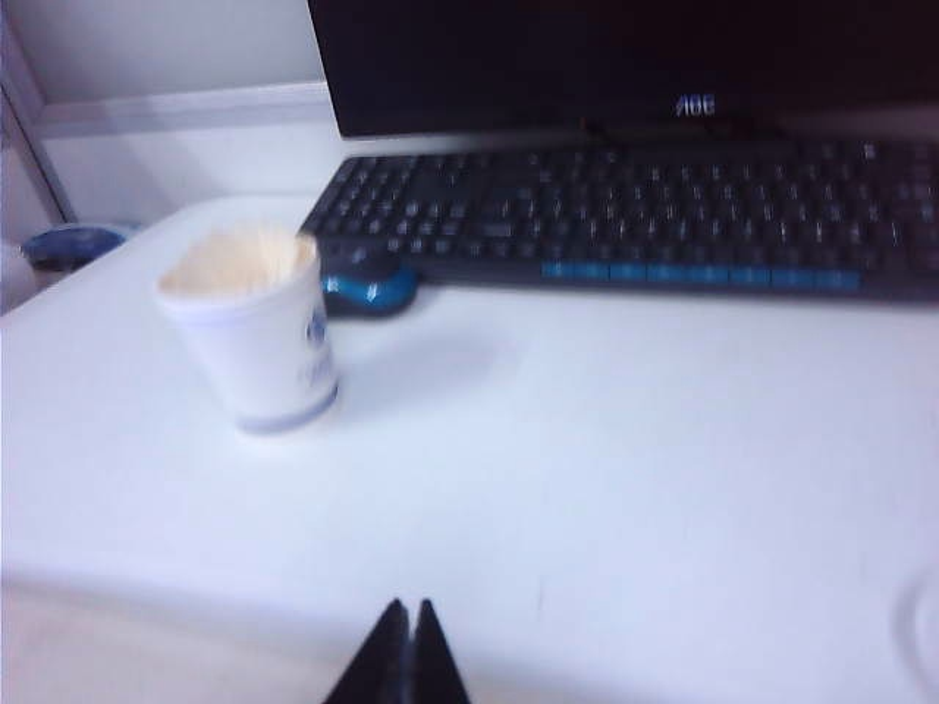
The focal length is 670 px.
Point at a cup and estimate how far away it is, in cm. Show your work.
Position in the image: (256, 330)
Opposite edges: (202, 363), (322, 284)
Apparent size = sqrt((322 - 202)**2 + (363 - 284)**2) = 144 px
Actual size ~ 6.7 cm
Depth = focal length * actual size / apparent size = 670 * 6.7 / 144 = 31.2 cm
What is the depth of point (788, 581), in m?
0.243
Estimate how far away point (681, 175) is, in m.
0.457
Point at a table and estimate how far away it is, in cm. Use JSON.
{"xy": [616, 484], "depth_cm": 28.9}
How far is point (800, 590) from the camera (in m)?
0.240
